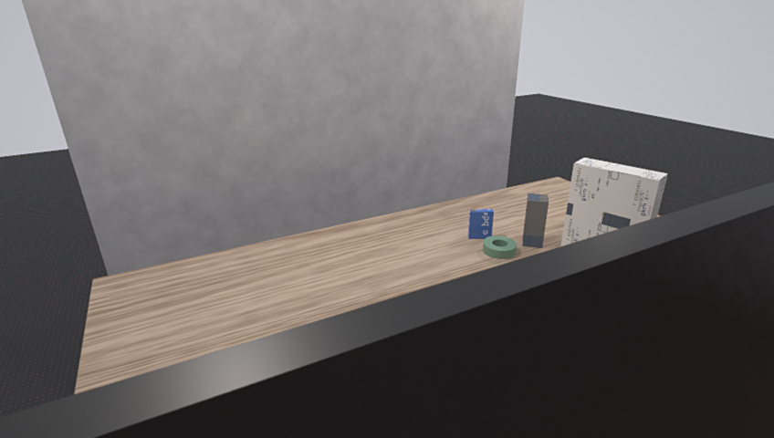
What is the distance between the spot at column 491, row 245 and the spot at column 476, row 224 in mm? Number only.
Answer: 69
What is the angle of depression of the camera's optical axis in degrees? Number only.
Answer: 24
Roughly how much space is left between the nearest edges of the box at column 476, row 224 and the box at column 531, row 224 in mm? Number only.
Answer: 65
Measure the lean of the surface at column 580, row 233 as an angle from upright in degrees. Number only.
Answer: 0
